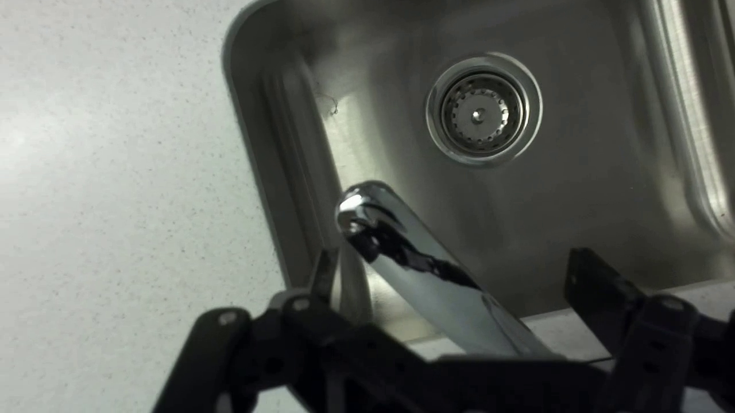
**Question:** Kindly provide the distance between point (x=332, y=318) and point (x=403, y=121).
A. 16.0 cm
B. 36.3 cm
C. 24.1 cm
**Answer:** B. 36.3 cm

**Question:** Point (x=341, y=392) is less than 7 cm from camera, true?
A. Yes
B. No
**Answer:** B. No

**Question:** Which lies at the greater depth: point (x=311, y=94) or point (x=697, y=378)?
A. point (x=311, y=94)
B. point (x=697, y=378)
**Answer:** A. point (x=311, y=94)

